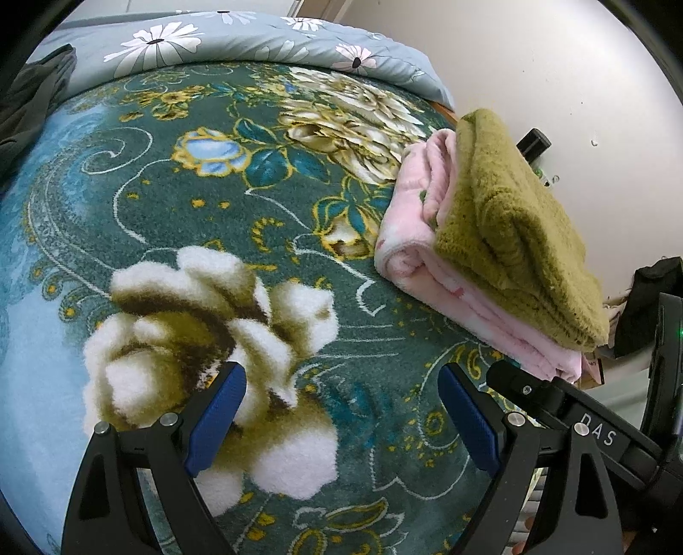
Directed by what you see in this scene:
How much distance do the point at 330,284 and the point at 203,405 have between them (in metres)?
0.116

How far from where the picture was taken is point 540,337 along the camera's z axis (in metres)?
0.185

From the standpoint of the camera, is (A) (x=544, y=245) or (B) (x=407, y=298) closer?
(A) (x=544, y=245)

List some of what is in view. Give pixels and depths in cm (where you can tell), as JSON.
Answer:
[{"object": "crumpled dark grey garment", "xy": [30, 98]}, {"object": "white wall", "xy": [555, 86]}, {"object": "blanket", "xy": [213, 192], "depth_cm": 17.0}]

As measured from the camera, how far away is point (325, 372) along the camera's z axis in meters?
0.146

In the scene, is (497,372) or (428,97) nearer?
(497,372)

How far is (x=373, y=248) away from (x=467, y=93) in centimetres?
195.2

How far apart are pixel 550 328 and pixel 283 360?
0.213 m

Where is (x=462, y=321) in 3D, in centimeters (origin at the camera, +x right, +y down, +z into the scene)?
(9.8, 2.3, 19.4)

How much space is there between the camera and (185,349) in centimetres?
11.9

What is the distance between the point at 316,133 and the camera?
10.36 inches

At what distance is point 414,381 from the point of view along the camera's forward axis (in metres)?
0.164

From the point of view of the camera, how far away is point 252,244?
6.45 inches

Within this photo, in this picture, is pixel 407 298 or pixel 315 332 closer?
pixel 315 332

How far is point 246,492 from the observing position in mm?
97

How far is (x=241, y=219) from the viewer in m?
0.170

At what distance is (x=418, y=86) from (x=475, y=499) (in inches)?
35.16

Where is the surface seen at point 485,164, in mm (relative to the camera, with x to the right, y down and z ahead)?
(84, -75, 122)
